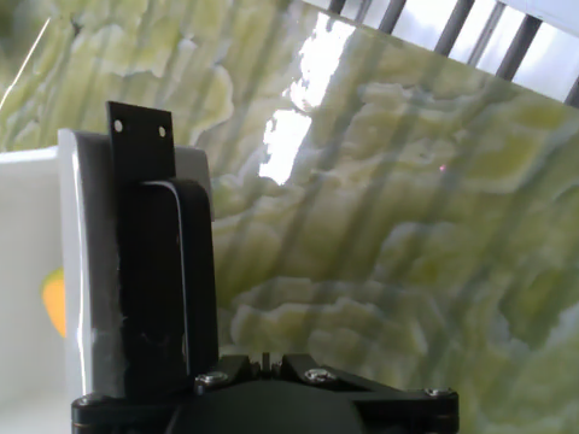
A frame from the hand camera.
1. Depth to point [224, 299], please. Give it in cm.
41.4 centimeters from the camera.
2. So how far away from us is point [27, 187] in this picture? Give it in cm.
Around 33.9 centimeters.
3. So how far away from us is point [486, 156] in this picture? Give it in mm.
I'd say 317 millimeters.
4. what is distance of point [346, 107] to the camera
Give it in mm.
Looks like 360 millimeters.
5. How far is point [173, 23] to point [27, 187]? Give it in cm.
Straight line: 17.8 centimeters.
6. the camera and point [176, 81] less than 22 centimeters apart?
No.
